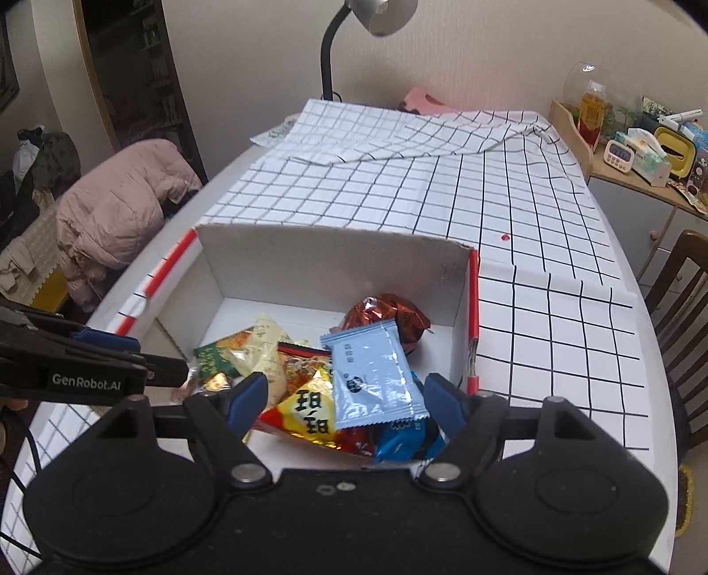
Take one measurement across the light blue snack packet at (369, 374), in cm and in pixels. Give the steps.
Physical size ≈ 5.4 cm
Edges: (332, 381), (409, 368)
Size in the image = √((409 − 332)² + (381 − 368)²) = 78 px
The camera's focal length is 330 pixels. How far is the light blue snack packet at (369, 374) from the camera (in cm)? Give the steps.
Depth = focal length × physical size / size in the image = 330 × 5.4 / 78 = 22.8 cm
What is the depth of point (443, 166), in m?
0.588
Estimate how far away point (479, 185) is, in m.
0.537
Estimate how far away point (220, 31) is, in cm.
75.5
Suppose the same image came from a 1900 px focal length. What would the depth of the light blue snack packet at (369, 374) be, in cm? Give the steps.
Depth = focal length × physical size / size in the image = 1900 × 5.4 / 78 = 131.5 cm
